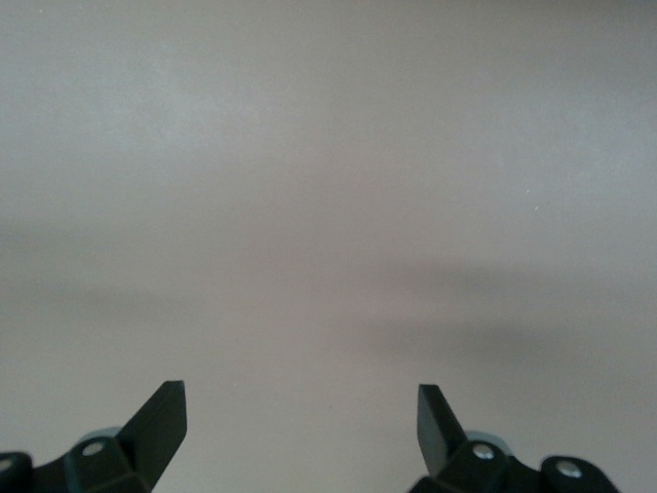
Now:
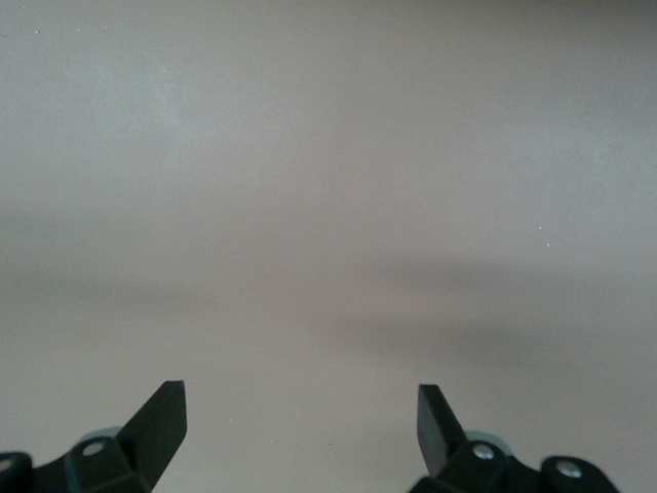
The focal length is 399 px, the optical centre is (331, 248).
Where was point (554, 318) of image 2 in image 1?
[543, 282]
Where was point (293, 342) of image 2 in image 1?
[291, 309]
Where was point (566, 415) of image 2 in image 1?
[555, 376]
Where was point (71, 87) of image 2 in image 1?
[75, 65]
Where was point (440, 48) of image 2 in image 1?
[428, 22]
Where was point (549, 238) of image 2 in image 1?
[536, 204]
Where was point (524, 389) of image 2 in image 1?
[514, 352]
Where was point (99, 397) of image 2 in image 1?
[105, 366]
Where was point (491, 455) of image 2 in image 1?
on the gripper
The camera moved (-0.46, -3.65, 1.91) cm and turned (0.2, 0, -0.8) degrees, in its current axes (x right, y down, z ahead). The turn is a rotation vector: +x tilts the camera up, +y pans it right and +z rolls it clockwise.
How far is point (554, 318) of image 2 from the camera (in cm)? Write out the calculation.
Match in image 1: (543, 282)
Lens distortion: small
Corrected for the turn = (543, 282) rotated by (-0.2, 0, 0.8) degrees = (543, 286)
Shift in y = 286 - 318 = -32 px
Pixels from centre = 286 - 248 = 38 px
Depth = (focal length * move down - pixels from centre * move ahead) / shift = (399 * (-3.65) - 38 * 1.91) / (-32) = (-1456.35 - 72.58) / (-32) = -1528.93 / (-32) = 47.8 cm
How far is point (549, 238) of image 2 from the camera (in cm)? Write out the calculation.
Match in image 1: (536, 204)
Lens distortion: small
Corrected for the turn = (536, 204) rotated by (-0.2, 0, 0.8) degrees = (537, 208)
Shift in y = 208 - 238 = -30 px
Pixels from centre = 208 - 248 = -40 px
Depth = (focal length * move down - pixels from centre * move ahead) / shift = (399 * (-3.65) - (-40) * 1.91) / (-30) = (-1456.35 - (-76.4)) / (-30) = -1379.95 / (-30) = 46.0 cm
